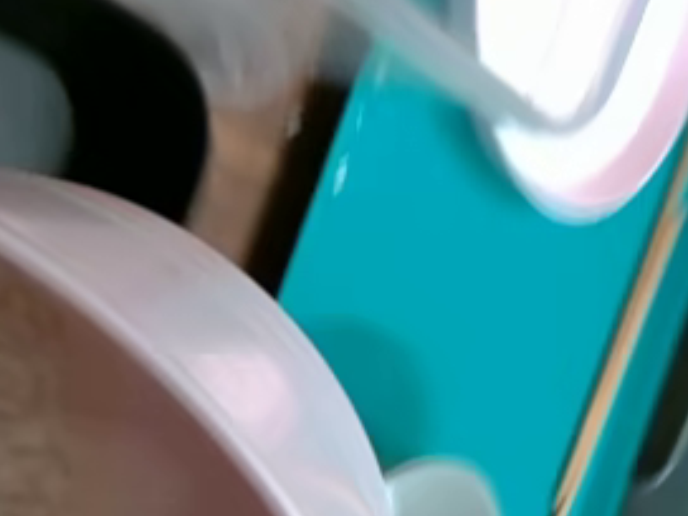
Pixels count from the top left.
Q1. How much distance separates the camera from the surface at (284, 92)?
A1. 24.5 cm

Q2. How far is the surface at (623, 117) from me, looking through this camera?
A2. 36.3 cm

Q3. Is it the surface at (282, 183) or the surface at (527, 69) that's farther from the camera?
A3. the surface at (527, 69)

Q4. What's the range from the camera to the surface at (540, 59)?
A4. 31.3 cm

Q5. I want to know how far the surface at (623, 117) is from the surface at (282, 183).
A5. 18.6 cm

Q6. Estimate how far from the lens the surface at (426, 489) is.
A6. 27.1 cm

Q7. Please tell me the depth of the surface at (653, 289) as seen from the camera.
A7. 43.8 cm

